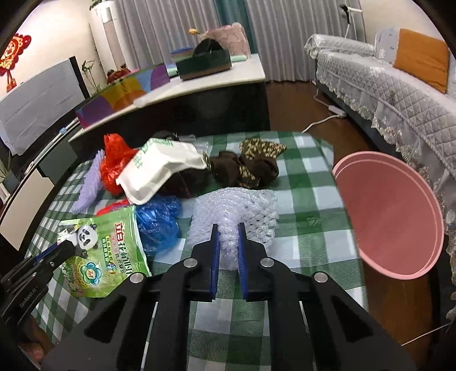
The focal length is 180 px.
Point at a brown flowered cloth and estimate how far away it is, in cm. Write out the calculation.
Location: (252, 170)
Edges: (210, 159), (277, 165)
Apparent span = sqrt((277 - 210)^2 + (165 - 159)^2) = 67 px
Real span ≈ 7.6 cm
Depth = focal length * real span / apparent span = 180 * 7.6 / 67 = 20.4 cm
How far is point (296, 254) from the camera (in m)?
0.142
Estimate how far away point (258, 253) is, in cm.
8.6
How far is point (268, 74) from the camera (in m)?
1.732
